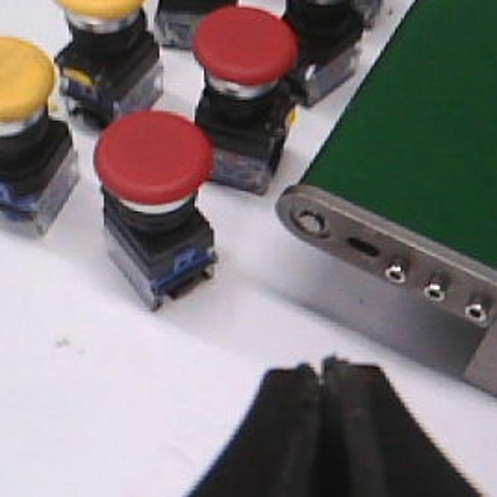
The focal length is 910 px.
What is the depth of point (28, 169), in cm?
33.7
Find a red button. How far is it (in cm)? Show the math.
Pixel: (152, 158)
Edges: (95, 158), (212, 158)
Size in pixels = 212 - 95 = 117 px
Actual size ≈ 3.8 cm
Depth = focal length · actual size / size in pixels = 910 · 3.8 / 117 = 29.6 cm
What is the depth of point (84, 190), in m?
0.377
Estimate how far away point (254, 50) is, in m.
0.328
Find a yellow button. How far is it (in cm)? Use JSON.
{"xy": [0, 78], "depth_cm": 31.0}
